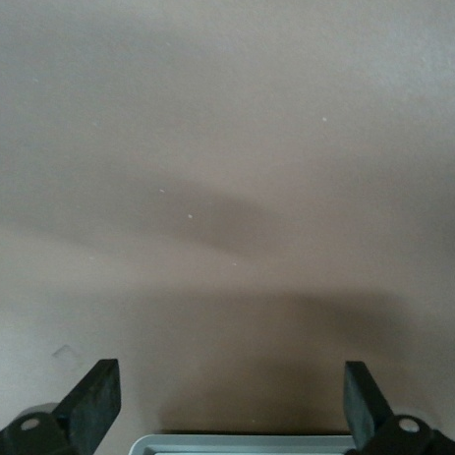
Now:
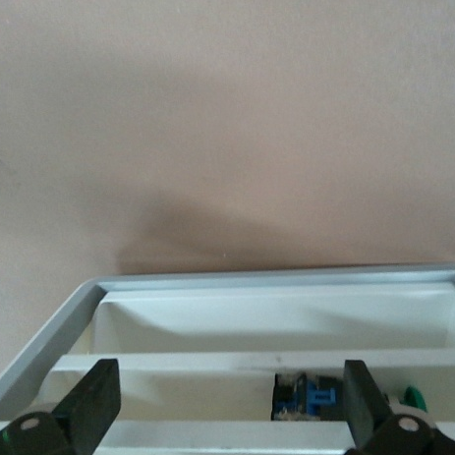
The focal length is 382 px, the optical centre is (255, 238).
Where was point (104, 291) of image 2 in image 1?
[153, 452]
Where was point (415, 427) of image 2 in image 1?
on the gripper
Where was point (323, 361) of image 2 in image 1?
out of view
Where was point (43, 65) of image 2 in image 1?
[117, 288]
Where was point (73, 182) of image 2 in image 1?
[131, 365]
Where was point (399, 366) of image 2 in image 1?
out of view
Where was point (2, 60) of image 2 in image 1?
[82, 282]
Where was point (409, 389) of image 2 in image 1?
out of view
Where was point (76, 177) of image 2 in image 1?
[134, 362]
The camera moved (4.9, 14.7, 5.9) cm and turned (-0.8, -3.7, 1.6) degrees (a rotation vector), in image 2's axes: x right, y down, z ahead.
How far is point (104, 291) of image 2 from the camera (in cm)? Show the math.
Match in image 1: (153, 452)
Lens distortion: small
Without the rotation = (153, 452) rotated by (0.8, 3.7, -1.6) degrees = (185, 444)
Disparity in y = 444 - 291 = 153 px
Pixels from centre = 444 - 238 = 206 px
Depth = (focal length * move down - pixels from centre * move ahead) / disparity = (382 * 14.7 - 206 * 5.9) / 153 = (5615.4 - 1215.4) / 153 = 4400 / 153 = 28.8 cm
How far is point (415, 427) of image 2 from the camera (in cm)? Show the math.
Match in image 1: it moves with the camera, so can't triangulate
Depth by eye ~ 10.3 cm
